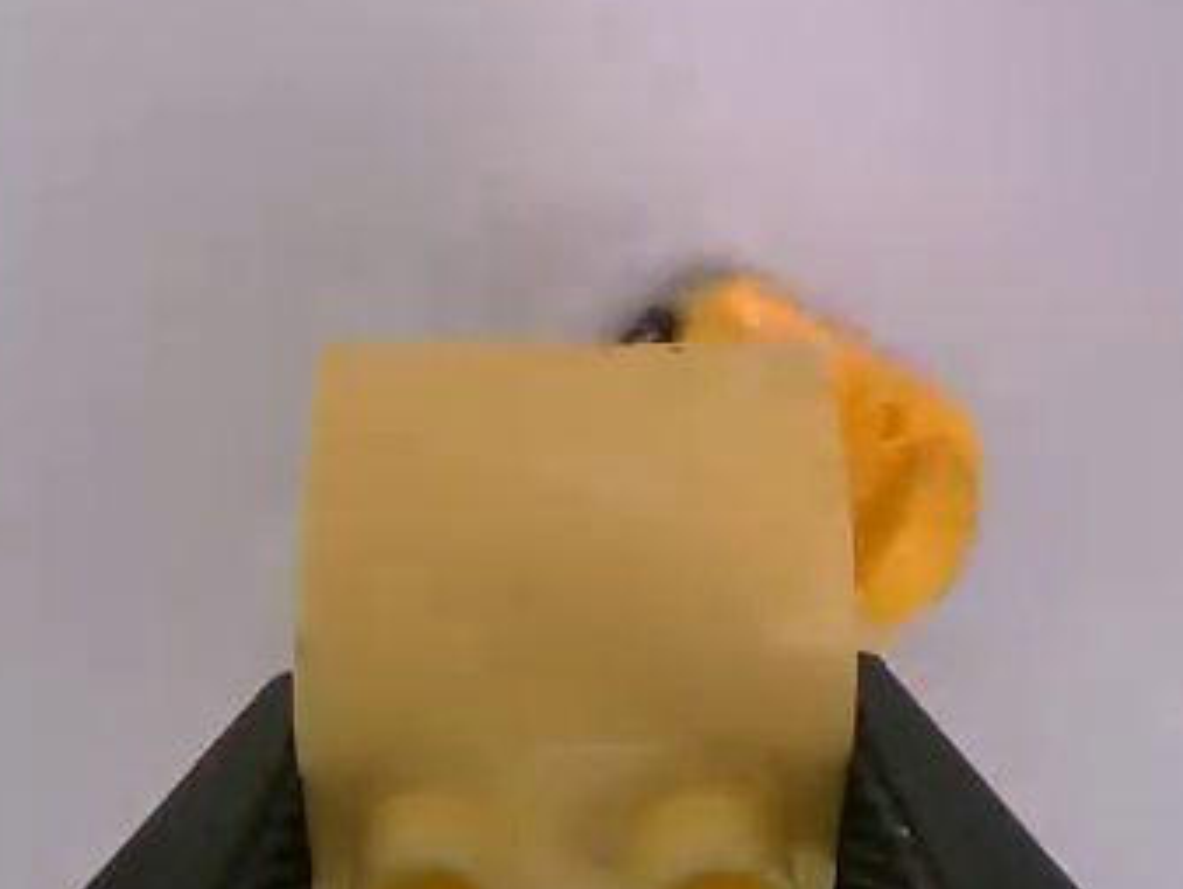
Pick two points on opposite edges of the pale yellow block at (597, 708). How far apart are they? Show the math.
Actual size ≈ 3.3 cm
Edge pixels: (299, 708), (852, 708)
Size in the image = 852 - 299 = 553 px
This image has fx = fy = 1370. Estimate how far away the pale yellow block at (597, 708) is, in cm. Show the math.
Distance = focal length × actual size / size in the image = 1370 × 3.3 / 553 = 8.2 cm
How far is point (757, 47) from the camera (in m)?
0.231
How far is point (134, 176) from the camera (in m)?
0.227
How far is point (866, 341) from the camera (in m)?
0.238
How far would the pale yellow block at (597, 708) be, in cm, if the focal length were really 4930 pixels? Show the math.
Distance = focal length × actual size / size in the image = 4930 × 3.3 / 553 = 29.4 cm
